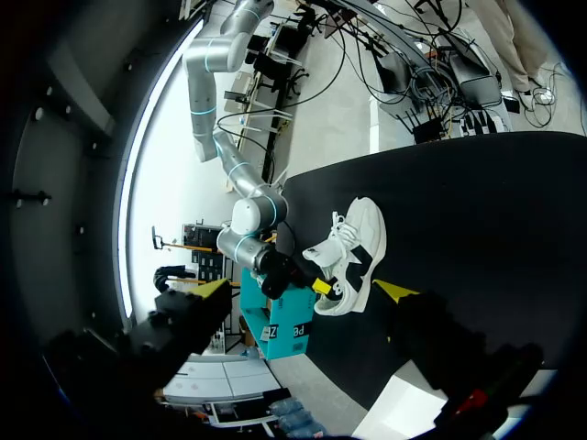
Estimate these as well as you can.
Question: From the camera, how far is the spot at (x=164, y=214)?
Answer: roughly 8.6 ft

Question: Which is further into the scene, the spot at (x=431, y=143) or the spot at (x=239, y=372)?
Answer: the spot at (x=239, y=372)

Question: Report the point-to-point distance between the spot at (x=239, y=372) and the spot at (x=321, y=83).
Answer: roughly 15.3 ft

Question: Which is closer to the camera if you compare the spot at (x=249, y=72) and the spot at (x=293, y=186)?
Answer: the spot at (x=293, y=186)

Question: How far is the spot at (x=249, y=72) away from the spot at (x=293, y=186)?
Answer: roughly 12.7 ft

Question: From the viewpoint of this shot, is the spot at (x=261, y=168) under 8 ft away?
Answer: no

Question: Please tell me the depth of the spot at (x=321, y=83) as seen from the camera.
Answer: roughly 7.3 ft

